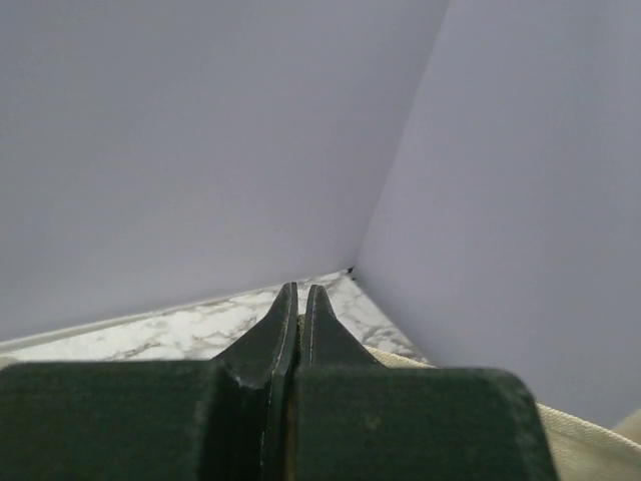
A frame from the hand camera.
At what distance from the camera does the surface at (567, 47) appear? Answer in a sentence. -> Along the camera's viewing axis, the surface at (567, 47) is 628 millimeters out.
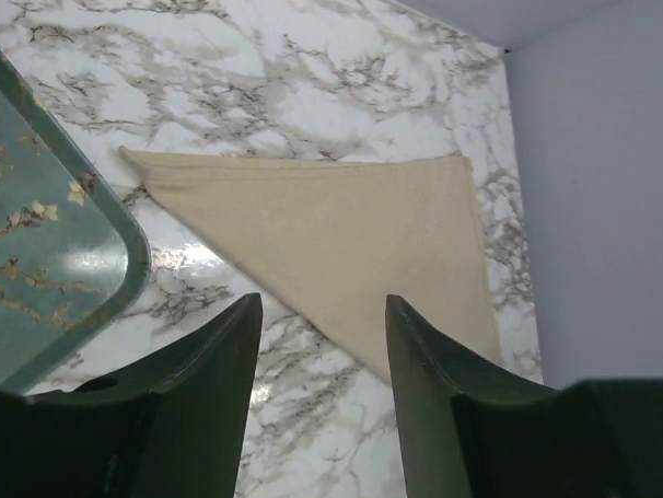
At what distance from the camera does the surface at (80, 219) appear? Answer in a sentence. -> Along the camera's viewing axis, the surface at (80, 219) is 301 millimeters out.
